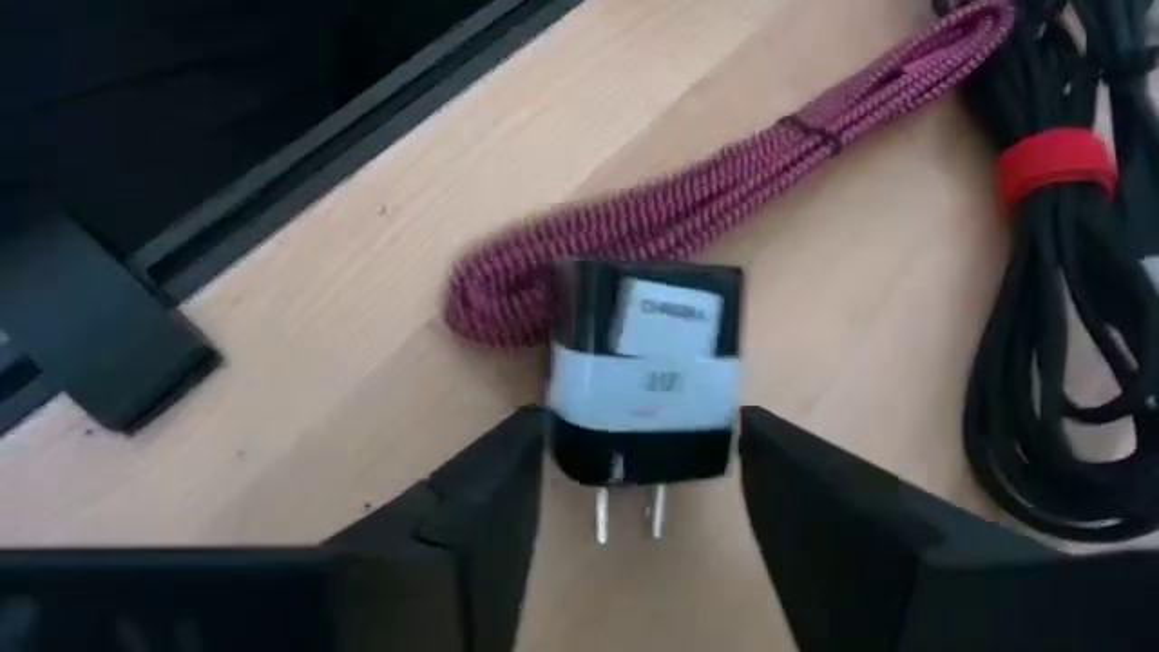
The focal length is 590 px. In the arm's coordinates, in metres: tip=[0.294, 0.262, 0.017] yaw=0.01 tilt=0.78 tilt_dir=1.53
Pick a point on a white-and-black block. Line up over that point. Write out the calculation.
White-and-black block: at (645, 399)
Going straight down, the gripper lands at: (637, 428)
Gap right in the image ≈ 0.000 m
Gap up in the image ≈ 0.003 m
Image right, in the arm's axes = (cos(yaw), sin(yaw)) = (cos(0.01), sin(0.01)) = (1.000, 0.010)
Image up, in the arm's axes = (-sin(yaw), cos(yaw)) = (-0.010, 1.000)
Move = gap right · image right + gap up · image up = 0.000 · (1.000, 0.010) + 0.003 · (-0.010, 1.000) = (0.000, 0.003) m
Goal = tip + move = (0.294, 0.262) + (0.000, 0.003) = (0.294, 0.265) m
Length of the move = √(0.000² + 0.003²) = 0.003 m
Already lined up (within 0.02 m)? 0.003 < 0.02, so yes
